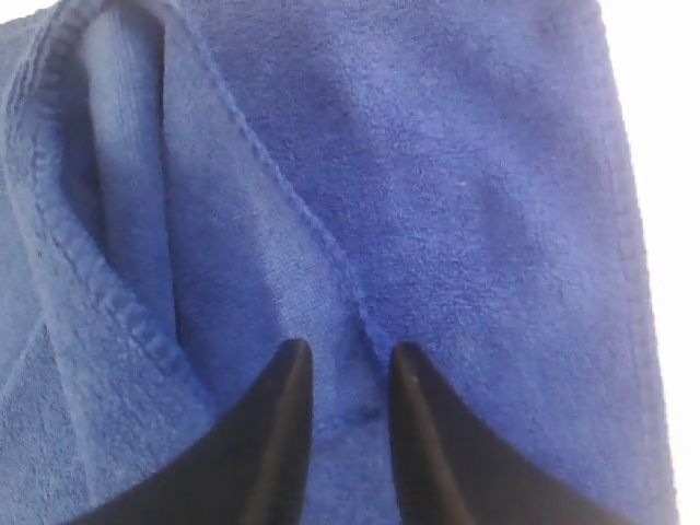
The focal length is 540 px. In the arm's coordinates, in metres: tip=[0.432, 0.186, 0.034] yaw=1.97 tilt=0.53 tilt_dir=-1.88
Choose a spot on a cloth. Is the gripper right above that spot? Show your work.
Cloth: at (236, 177)
Going straight down, the gripper lands at: (363, 371)
Error right in the picture ≈ -0.038 m
Error up in the picture ≈ 0.047 m
Picture right, in the arm's axes = (cos(yaw), sin(yaw)) = (cos(1.97), sin(1.97)) = (-0.389, 0.921)
Picture up, in the arm's axes = (-sin(yaw), cos(yaw)) = (-0.921, -0.389)
Move = error right × picture right + error up × picture up = -0.038 × (-0.389, 0.921) + 0.047 × (-0.921, -0.389) = (-0.029, -0.053) m
New position = tip + move = (0.432, 0.186) + (-0.029, -0.053) = (0.403, 0.133) m
Length of the move = √((-0.029)² + (-0.053)²) = 0.060 m
Lined up (within 0.02 m)? 0.060 ≥ 0.02, so no
